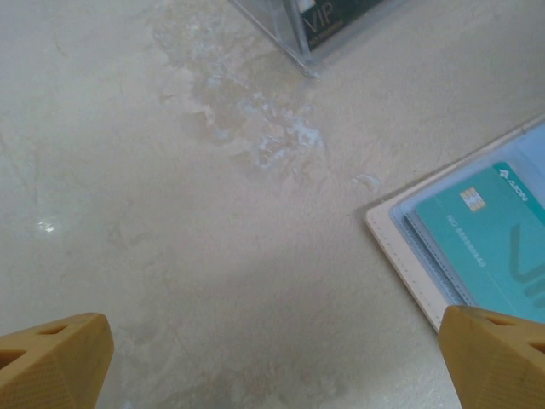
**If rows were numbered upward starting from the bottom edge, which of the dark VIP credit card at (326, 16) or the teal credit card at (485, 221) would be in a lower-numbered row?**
the teal credit card

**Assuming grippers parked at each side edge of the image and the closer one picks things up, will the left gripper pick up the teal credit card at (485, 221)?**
no

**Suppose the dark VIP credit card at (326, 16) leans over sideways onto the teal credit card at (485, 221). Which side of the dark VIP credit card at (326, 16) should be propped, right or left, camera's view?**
right

